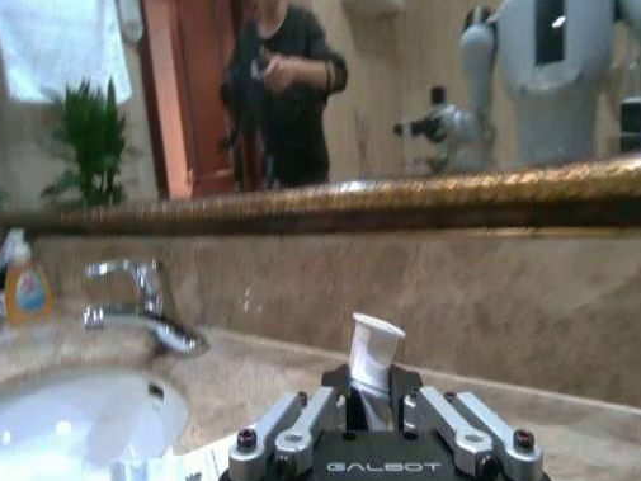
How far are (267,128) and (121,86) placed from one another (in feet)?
1.80

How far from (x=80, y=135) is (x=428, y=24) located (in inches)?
86.61

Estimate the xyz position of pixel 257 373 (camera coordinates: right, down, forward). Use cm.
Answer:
(-8.6, 13.7, 56.9)

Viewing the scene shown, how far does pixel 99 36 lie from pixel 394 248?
1.50 metres

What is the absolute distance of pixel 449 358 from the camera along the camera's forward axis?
0.47 meters

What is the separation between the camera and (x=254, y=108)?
5.568 feet

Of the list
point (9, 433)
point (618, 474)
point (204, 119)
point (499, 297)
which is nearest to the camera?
point (618, 474)

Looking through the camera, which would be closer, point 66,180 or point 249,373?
point 249,373

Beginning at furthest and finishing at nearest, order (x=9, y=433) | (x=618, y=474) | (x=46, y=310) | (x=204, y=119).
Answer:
1. (x=204, y=119)
2. (x=46, y=310)
3. (x=9, y=433)
4. (x=618, y=474)

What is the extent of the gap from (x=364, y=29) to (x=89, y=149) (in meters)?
1.76

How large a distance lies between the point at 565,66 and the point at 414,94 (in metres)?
1.86

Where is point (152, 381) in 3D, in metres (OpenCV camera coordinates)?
(-0.267, 0.170, 0.677)

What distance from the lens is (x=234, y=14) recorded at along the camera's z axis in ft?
7.43

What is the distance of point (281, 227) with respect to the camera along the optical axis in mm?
609

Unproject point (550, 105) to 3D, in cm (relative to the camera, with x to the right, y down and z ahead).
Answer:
(60.3, -26.5, 104.4)

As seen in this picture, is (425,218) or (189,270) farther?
(189,270)

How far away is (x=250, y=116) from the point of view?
1715 mm

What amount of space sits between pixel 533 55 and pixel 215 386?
99.5 cm

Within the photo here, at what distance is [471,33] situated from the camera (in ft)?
3.82

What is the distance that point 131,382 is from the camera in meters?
0.71

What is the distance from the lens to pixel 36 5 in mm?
1433

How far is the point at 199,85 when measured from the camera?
8.193 feet

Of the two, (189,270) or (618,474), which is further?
(189,270)
